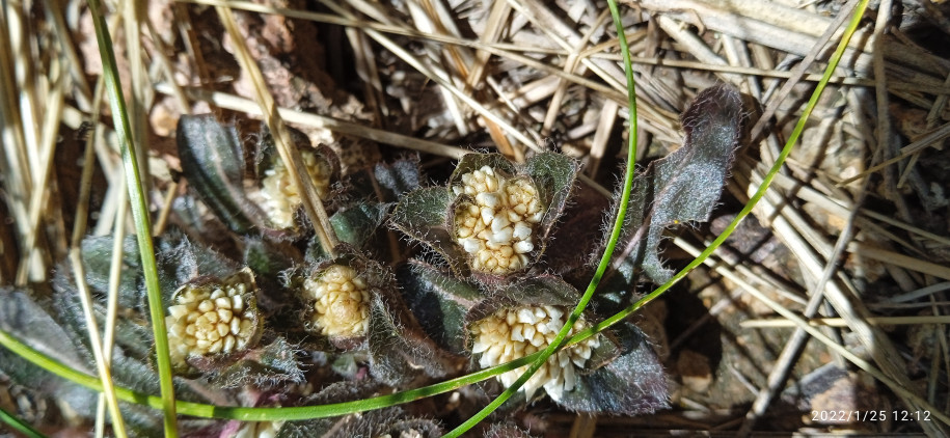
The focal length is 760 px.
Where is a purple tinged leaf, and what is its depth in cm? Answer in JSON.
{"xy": [215, 167], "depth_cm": 11.7}
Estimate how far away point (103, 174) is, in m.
0.131
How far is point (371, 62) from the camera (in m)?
0.132
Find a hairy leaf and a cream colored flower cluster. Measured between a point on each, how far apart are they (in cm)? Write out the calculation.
Hairy leaf: at (682, 181), depth ≈ 11.0 cm
Cream colored flower cluster: at (530, 340), depth ≈ 10.5 cm
Offset across the image ≈ 3.2 cm
Depth offset = 11.0 - 10.5 = 0.5 cm
Total distance = √(offset across the image² + depth offset²) = √(3.2² + 0.5²) = 3.2 cm
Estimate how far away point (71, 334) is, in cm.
11.1
